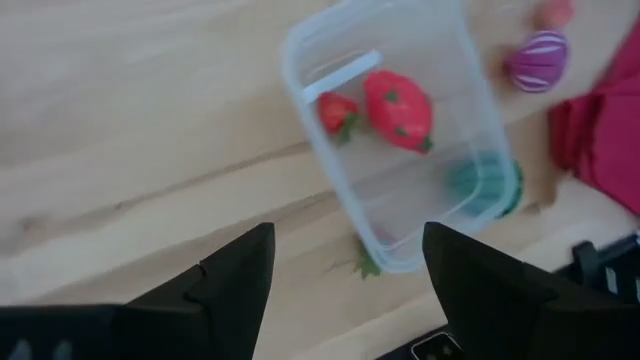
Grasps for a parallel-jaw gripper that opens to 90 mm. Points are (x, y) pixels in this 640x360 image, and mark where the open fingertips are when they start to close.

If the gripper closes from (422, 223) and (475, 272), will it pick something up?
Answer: No

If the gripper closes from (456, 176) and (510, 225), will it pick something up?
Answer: Yes

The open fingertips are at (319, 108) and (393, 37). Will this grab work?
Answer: No

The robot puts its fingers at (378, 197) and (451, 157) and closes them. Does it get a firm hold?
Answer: No

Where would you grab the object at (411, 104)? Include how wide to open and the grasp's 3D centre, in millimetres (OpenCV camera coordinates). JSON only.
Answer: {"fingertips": [[381, 61], [406, 165]], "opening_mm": 89, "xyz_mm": [60, -57, 271]}

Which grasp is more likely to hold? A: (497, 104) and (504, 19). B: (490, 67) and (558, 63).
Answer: B

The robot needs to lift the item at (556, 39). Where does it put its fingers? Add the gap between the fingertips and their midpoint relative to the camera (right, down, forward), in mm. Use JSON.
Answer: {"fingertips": [[522, 106], [530, 23]], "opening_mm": 75, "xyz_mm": [191, -110, 301]}

